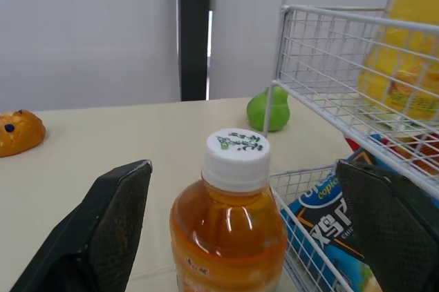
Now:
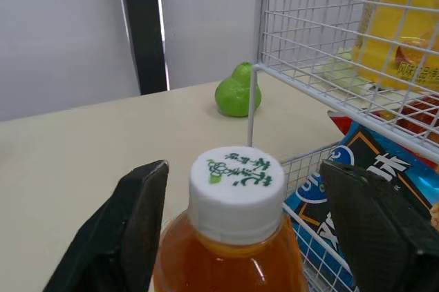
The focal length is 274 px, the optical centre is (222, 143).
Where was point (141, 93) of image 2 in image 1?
[182, 100]
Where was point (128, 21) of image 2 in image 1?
[180, 35]
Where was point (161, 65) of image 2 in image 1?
[203, 78]
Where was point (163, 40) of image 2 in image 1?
[208, 55]
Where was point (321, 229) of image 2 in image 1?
[314, 230]
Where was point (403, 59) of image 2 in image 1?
[395, 87]
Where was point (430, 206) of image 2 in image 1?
hidden
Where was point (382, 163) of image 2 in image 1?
hidden
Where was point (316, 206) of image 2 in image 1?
[313, 211]
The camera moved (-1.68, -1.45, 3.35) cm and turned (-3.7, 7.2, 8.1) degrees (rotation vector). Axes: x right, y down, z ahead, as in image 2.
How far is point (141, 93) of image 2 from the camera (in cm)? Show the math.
In image 1: (182, 100)
Lens distortion: small
With the camera's turn undone = (182, 100) rotated by (3.7, -7.2, -8.1) degrees = (138, 89)
Parallax in y = 89 − 93 = -4 px, too small to triangulate
Depth by eye ≈ 67.2 cm
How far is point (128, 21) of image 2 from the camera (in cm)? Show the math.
In image 1: (180, 35)
Lens distortion: small
With the camera's turn undone = (180, 35) rotated by (3.7, -7.2, -8.1) degrees = (125, 20)
Parallax in x = 125 − 128 = -3 px, too small to triangulate
Depth by eye ≈ 58.7 cm
